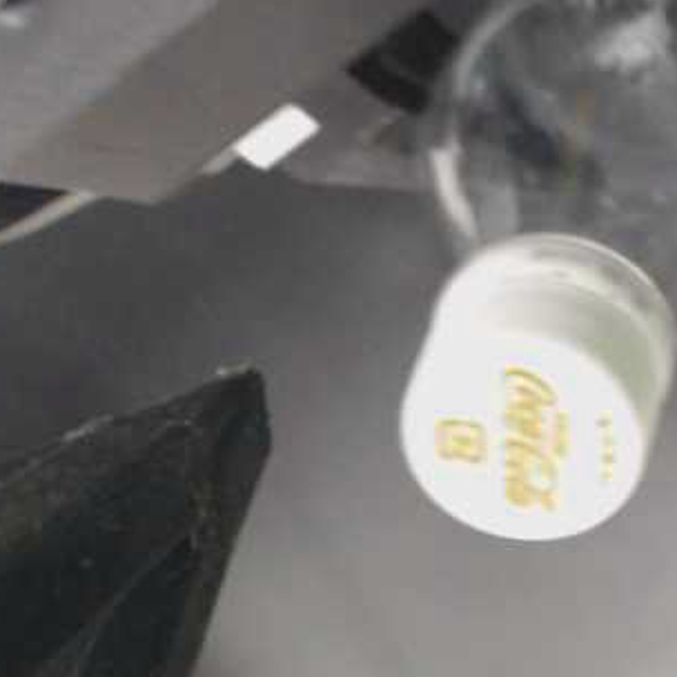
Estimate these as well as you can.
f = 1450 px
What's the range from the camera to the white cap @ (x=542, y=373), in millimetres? 178mm
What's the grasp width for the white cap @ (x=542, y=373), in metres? 0.032m
